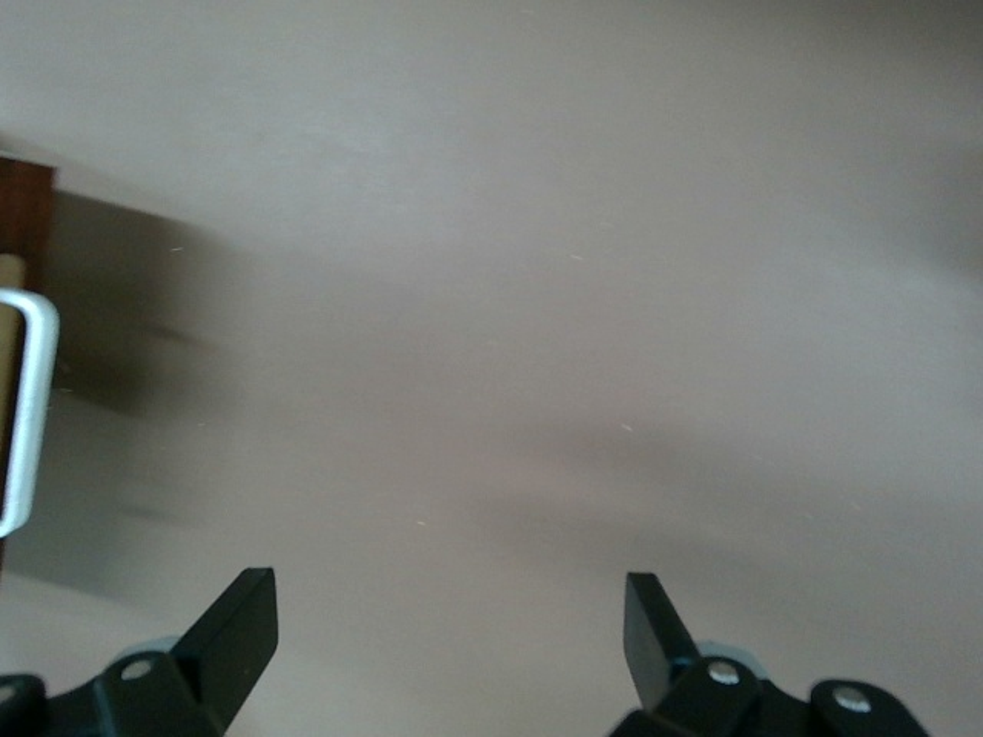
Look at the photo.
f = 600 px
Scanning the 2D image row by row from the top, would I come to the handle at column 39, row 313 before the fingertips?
yes

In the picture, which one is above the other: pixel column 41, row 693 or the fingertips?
the fingertips

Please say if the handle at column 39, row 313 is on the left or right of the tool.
left

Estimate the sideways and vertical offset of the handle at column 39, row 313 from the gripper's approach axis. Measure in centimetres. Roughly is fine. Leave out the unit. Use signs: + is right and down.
-27, -7

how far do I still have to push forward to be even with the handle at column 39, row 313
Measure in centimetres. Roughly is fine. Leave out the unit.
21

